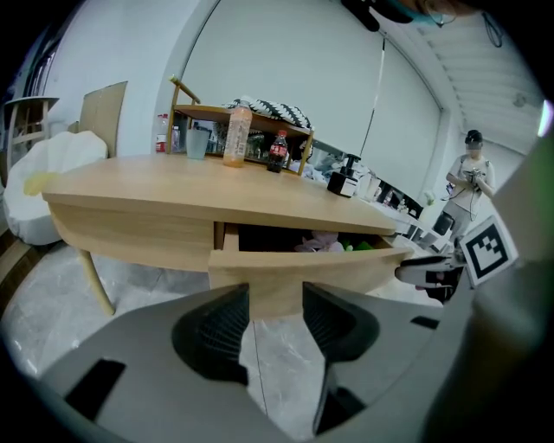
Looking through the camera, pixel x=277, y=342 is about 35.0cm away.
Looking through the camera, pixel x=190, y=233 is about 15.5cm away.
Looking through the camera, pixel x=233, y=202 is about 13.5cm away.
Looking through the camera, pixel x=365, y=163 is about 117.0cm away.
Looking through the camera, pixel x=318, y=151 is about 117.3cm away.
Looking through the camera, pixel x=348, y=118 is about 92.3cm away.
